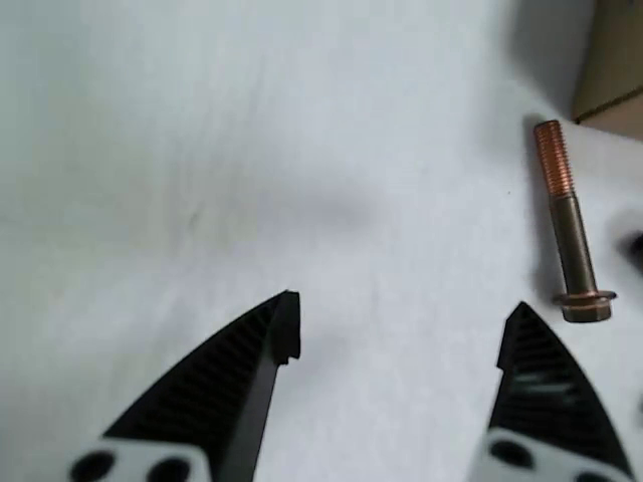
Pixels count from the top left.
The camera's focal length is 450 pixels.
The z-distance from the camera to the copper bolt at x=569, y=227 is 162mm.
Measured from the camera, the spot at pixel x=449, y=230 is 171mm away.
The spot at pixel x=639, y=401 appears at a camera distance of 172mm.
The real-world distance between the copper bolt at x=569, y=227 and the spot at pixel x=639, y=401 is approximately 74mm.
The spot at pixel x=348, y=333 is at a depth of 171mm.
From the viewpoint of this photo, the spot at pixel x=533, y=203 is 171mm away.
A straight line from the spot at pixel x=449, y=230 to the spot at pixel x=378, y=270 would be 31mm long.
